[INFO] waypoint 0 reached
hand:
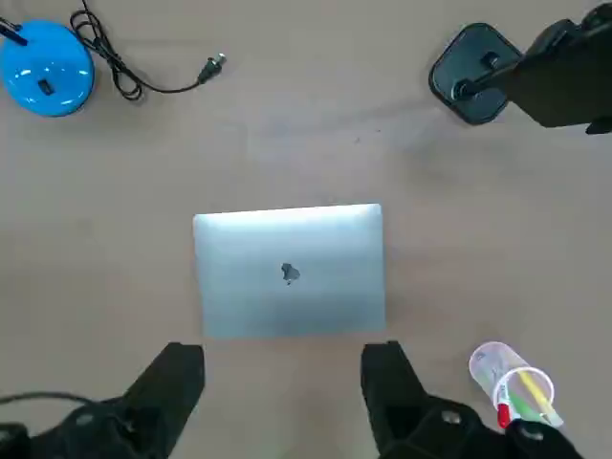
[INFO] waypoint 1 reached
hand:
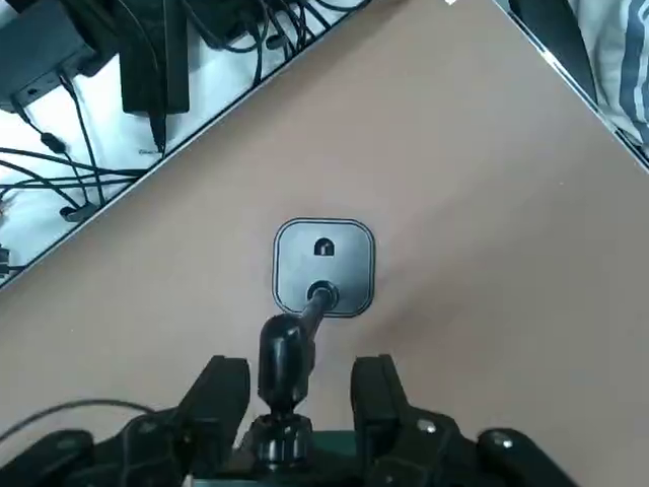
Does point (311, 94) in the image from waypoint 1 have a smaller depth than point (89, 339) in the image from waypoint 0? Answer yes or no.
Yes.
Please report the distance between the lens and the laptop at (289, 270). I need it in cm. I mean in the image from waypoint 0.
Around 60.7 cm.
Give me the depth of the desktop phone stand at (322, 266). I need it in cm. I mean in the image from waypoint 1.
Around 48.1 cm.
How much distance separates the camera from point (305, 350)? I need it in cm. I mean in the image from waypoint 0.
Around 63.1 cm.
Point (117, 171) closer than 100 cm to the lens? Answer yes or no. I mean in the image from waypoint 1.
Yes.
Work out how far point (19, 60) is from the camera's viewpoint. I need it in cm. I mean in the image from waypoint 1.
Around 51.4 cm.
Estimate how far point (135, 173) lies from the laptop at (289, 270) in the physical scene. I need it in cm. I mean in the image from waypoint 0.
Around 29.4 cm.
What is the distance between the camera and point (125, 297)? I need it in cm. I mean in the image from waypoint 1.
Around 50.7 cm.
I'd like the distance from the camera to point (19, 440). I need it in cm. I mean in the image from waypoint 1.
Around 49.8 cm.
